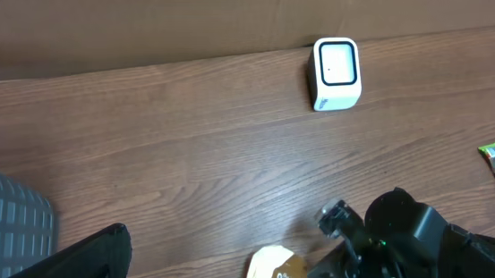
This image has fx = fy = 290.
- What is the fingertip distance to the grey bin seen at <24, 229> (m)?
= 0.418
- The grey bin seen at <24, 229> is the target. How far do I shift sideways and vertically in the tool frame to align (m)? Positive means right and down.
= -0.317, 0.187
